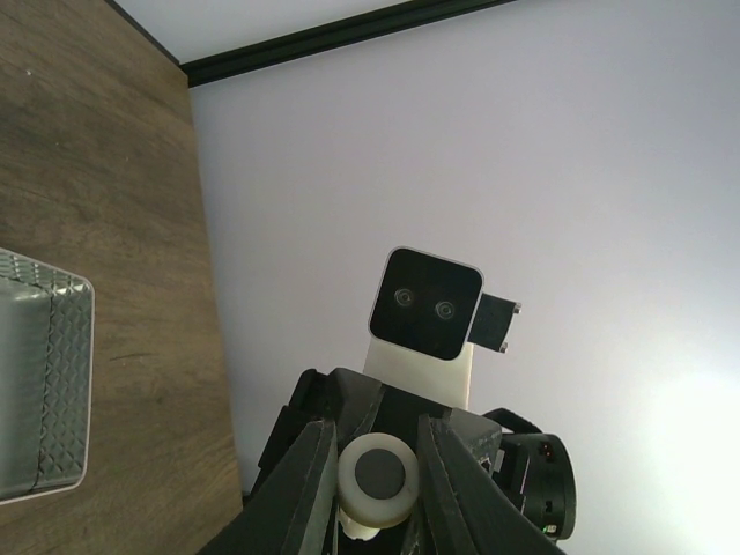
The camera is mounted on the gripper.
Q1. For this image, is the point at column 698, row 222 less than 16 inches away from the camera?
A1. No.

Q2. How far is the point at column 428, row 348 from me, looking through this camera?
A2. 7.8 inches, roughly.

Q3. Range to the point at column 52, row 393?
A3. It's about 14.9 inches away.

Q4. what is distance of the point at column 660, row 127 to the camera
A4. 27.3 inches.

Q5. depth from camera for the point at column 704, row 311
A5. Looks like 26.3 inches.

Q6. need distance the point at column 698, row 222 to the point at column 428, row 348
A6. The distance is about 26.8 inches.

